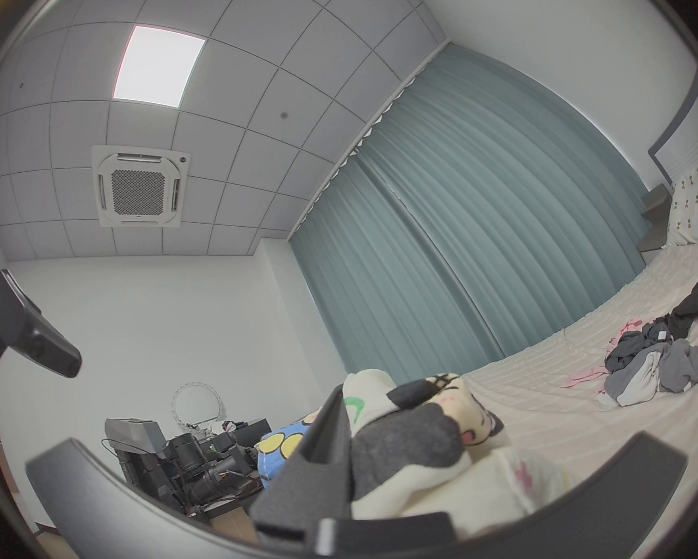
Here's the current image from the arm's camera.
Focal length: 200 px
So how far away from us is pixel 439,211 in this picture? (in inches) 62.7 inches
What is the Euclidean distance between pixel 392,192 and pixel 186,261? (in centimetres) 269.0 centimetres
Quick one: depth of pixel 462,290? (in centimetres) 150.7 centimetres
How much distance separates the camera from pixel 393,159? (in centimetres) 184.3 centimetres
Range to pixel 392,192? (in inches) 74.2 inches
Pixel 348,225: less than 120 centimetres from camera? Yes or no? no
